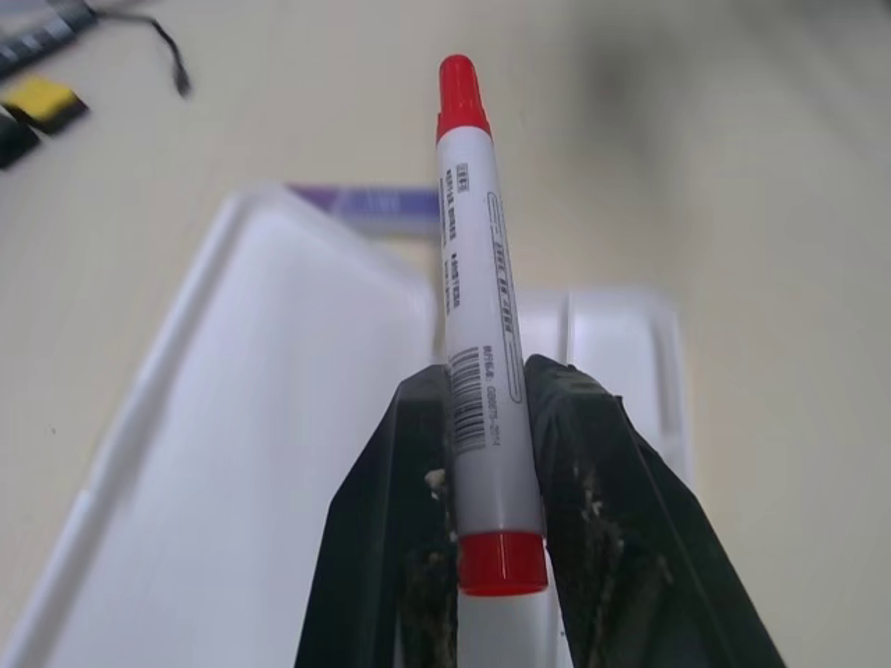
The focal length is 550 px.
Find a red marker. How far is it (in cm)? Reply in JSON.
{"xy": [493, 465], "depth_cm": 8.5}
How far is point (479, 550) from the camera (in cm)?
8.1
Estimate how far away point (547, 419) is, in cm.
8.1
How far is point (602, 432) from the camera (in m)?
0.070
